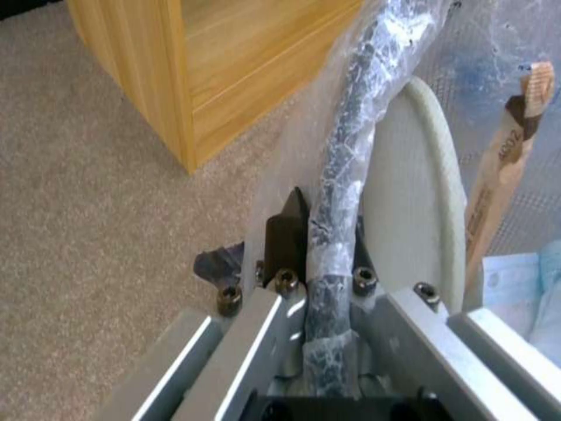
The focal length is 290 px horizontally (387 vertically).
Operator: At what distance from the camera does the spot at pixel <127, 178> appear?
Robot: 456 mm
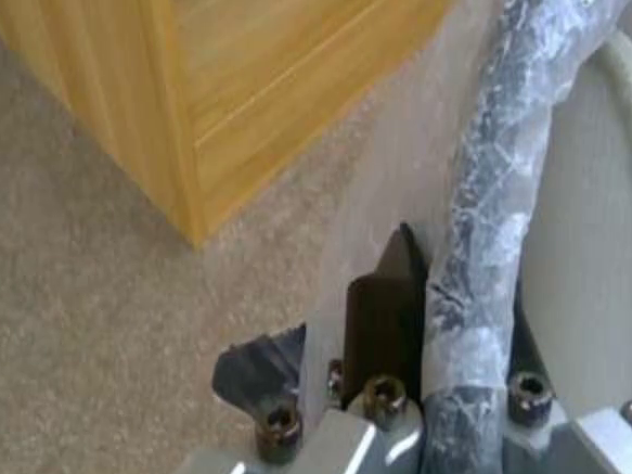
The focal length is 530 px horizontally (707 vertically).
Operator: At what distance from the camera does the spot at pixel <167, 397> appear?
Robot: 453 mm
